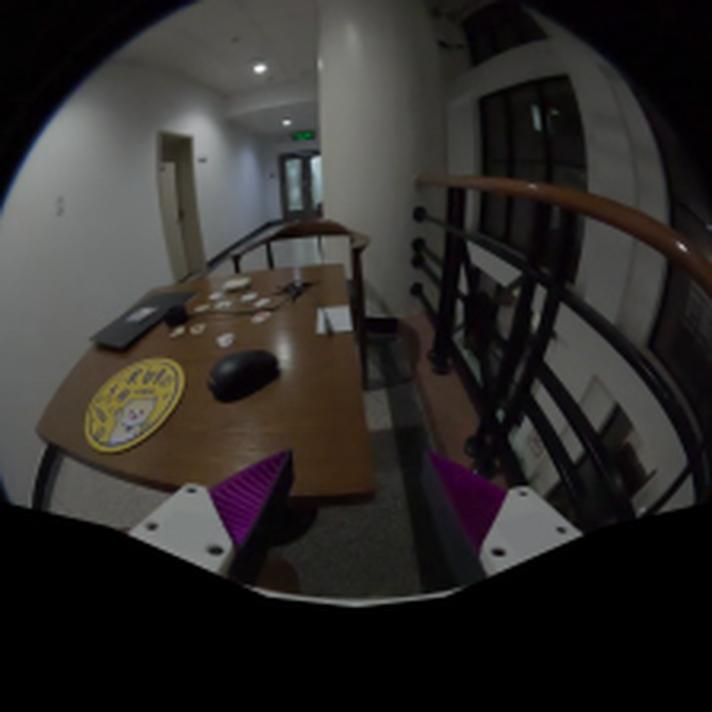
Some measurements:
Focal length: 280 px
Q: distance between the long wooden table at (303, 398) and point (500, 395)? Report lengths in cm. roughly 68.6 cm
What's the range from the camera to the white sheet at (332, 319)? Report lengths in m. Maybe 0.523 m.
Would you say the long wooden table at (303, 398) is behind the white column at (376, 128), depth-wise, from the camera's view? no
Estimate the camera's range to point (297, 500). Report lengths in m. The camera is 0.238 m from point (297, 500).
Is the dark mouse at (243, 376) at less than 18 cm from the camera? no
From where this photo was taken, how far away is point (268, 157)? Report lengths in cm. About 515.9 cm from the camera.
